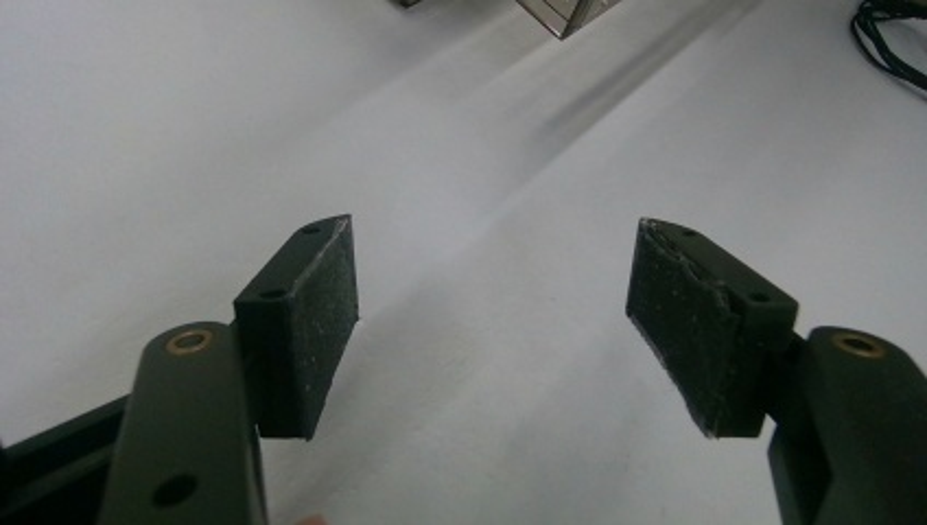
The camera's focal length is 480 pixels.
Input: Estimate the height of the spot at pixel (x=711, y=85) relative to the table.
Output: 0 mm
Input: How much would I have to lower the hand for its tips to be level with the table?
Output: 36 mm
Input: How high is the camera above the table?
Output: 131 mm
